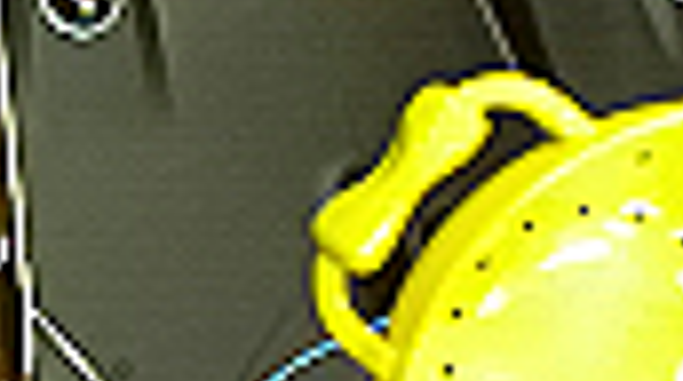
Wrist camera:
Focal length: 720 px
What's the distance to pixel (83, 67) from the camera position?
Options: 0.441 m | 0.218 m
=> 0.441 m
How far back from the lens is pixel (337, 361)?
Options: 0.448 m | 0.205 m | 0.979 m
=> 0.448 m
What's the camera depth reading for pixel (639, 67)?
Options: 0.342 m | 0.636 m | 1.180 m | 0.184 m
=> 0.636 m
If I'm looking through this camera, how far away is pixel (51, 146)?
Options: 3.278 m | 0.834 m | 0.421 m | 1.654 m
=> 0.421 m
